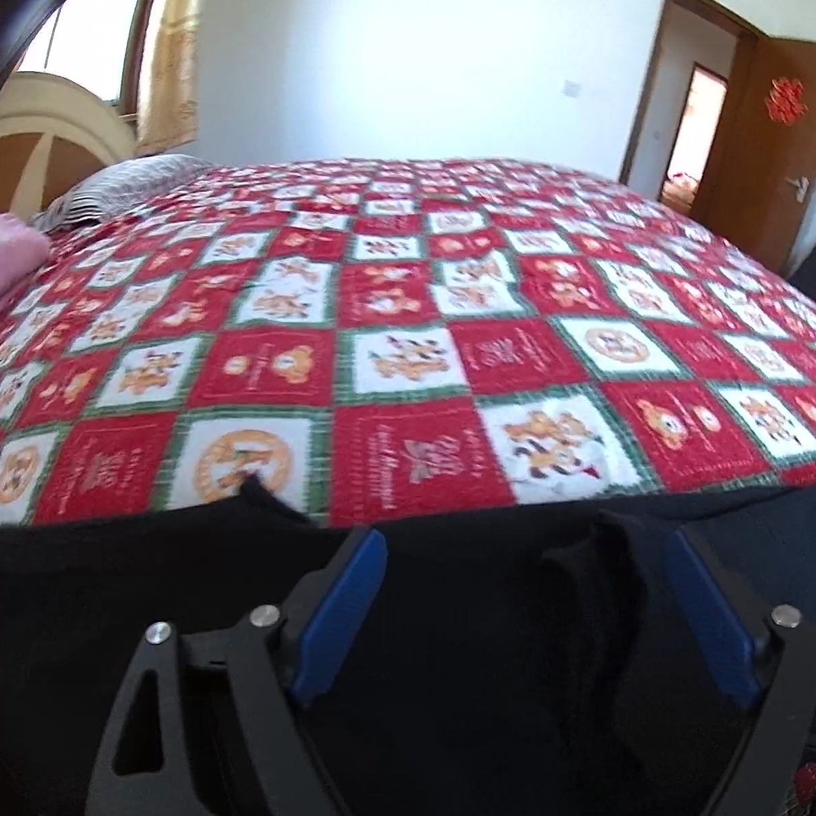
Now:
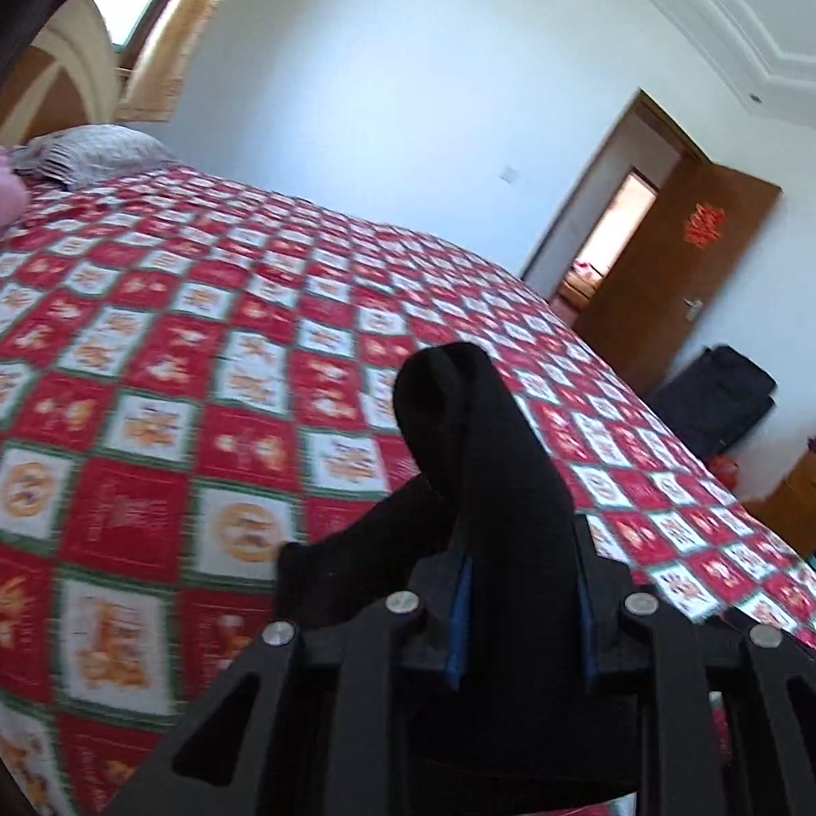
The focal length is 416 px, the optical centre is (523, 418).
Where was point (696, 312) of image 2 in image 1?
[804, 192]
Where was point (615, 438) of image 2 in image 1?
[763, 309]
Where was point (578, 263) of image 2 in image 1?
[672, 173]
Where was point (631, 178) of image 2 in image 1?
[697, 74]
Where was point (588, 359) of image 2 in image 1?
[709, 239]
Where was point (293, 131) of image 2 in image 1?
[332, 108]
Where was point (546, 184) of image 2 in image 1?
[612, 90]
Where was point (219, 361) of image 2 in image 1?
[246, 290]
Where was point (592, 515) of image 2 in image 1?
[763, 390]
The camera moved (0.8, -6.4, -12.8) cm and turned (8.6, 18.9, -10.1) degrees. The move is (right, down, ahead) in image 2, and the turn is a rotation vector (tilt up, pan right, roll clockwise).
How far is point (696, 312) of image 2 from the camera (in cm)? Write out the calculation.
In image 1: (804, 192)
Lens distortion: too large to triangulate
Depth ≈ 247.6 cm
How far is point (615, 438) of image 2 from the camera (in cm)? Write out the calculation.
In image 1: (763, 309)
Lens distortion: too large to triangulate
Depth ≈ 76.4 cm
